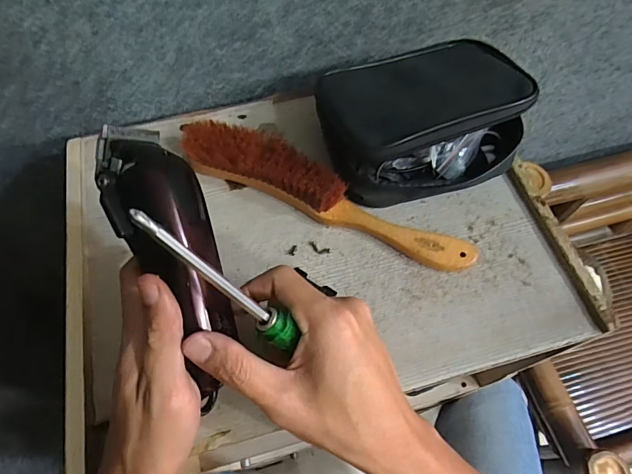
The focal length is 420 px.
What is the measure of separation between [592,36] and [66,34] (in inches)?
23.47

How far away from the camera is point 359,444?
0.241m

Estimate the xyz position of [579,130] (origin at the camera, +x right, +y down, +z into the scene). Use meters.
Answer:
(0.453, -0.183, 0.724)

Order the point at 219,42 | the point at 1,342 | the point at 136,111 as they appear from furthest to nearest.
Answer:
the point at 1,342
the point at 136,111
the point at 219,42

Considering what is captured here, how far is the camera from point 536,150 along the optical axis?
29.87 inches

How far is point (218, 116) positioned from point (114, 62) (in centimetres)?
10.3

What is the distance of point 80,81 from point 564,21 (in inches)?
21.28

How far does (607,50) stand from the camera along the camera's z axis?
22.20 inches

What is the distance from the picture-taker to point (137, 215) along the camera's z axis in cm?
17.4

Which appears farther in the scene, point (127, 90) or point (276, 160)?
point (127, 90)

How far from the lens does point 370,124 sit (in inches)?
12.50

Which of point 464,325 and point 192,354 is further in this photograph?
point 464,325

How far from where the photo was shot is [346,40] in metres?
0.441

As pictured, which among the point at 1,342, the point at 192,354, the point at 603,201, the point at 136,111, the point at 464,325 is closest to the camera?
the point at 192,354

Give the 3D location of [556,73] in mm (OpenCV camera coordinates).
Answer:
(338, -229, 592)

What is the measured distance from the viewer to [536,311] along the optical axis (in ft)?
1.080

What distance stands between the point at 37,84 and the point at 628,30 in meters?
0.683

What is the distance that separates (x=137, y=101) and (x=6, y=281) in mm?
372

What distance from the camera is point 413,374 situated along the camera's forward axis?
0.309 meters

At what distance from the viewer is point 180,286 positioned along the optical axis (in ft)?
0.816

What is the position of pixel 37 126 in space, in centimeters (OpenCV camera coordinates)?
(-27.9, -11.1, 42.3)

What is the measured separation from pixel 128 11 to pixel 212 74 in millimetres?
95

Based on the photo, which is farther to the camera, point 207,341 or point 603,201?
point 603,201
